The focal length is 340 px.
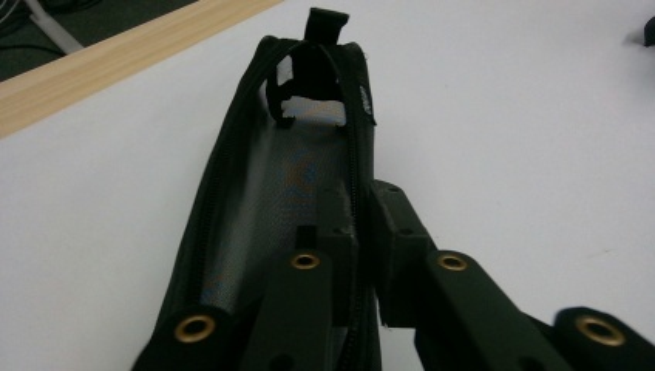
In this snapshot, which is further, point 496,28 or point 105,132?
point 496,28

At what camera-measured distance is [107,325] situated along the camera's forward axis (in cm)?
15.1

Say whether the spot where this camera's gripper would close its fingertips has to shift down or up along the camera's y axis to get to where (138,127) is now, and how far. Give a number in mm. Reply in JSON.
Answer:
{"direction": "up", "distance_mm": 46}

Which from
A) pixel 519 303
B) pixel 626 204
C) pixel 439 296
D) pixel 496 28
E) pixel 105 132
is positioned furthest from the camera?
pixel 496 28

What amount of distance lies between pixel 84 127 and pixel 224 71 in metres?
0.103

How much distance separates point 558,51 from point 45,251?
38.8 centimetres

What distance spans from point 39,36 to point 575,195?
81.39 inches

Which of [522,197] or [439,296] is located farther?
[522,197]

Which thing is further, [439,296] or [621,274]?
[621,274]

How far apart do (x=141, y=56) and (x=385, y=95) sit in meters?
0.218

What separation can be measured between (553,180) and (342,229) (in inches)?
7.20

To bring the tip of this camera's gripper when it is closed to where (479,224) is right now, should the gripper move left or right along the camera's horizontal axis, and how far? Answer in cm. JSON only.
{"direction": "right", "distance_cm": 7.4}

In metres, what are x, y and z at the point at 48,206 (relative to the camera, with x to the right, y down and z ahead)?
(-0.156, 0.012, 0.186)

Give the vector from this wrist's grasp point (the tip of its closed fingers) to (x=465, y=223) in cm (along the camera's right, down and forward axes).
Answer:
(6.7, 1.3, 7.1)

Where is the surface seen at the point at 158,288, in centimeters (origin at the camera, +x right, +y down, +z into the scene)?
(-8.2, 4.9, 16.1)

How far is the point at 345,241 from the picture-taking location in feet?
0.257

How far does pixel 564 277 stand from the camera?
16.8 cm

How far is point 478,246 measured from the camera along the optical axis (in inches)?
6.97

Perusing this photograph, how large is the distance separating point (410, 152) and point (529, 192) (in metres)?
0.073

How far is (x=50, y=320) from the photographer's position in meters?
0.151

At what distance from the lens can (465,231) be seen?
0.597 ft

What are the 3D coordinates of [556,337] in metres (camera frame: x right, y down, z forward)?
(0.039, 0.026, 0.057)

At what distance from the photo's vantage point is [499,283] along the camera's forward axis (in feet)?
0.543

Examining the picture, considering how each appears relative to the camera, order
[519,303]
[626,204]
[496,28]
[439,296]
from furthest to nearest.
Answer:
[496,28] → [626,204] → [519,303] → [439,296]

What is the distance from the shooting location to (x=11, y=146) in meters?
0.211

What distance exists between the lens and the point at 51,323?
0.150 metres

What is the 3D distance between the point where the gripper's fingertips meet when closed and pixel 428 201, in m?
0.093
